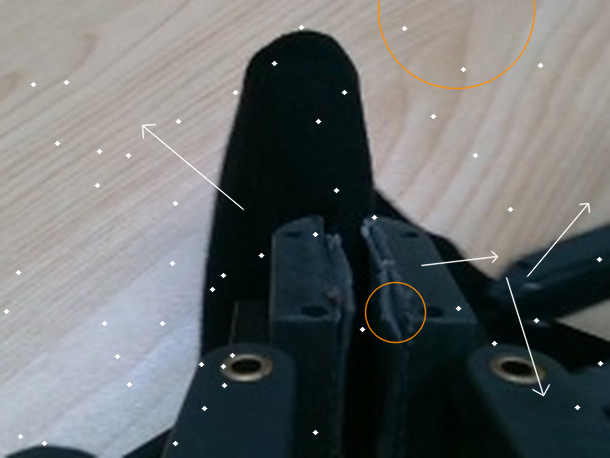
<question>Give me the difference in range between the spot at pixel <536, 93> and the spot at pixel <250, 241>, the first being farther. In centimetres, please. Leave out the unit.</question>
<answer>13</answer>
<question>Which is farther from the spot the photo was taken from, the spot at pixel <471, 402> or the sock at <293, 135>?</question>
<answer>sock at <293, 135></answer>
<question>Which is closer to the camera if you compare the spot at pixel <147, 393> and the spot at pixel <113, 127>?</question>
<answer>spot at pixel <147, 393></answer>
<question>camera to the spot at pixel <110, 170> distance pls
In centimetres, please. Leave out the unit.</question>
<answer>20</answer>
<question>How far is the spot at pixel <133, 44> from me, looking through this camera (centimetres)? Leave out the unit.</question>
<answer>23</answer>
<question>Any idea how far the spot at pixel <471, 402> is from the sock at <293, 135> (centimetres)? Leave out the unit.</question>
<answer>6</answer>
